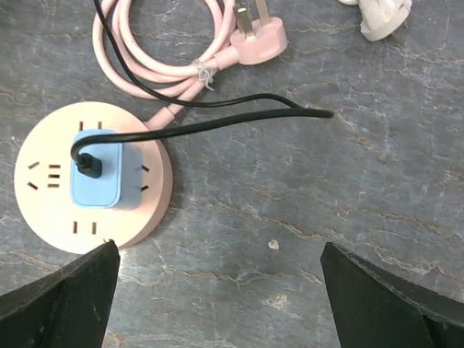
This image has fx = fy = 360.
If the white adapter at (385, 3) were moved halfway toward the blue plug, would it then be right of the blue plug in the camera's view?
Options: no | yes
yes
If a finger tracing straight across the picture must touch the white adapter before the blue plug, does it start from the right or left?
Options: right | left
right
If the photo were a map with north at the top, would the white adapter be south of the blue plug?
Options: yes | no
no
